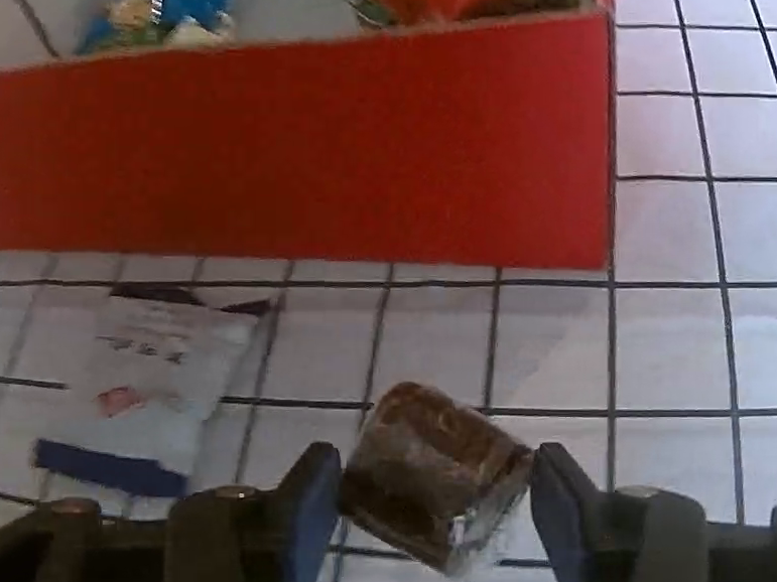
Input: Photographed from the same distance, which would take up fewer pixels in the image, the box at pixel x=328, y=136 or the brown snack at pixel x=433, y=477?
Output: the brown snack
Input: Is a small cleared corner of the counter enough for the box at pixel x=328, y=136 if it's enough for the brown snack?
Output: no
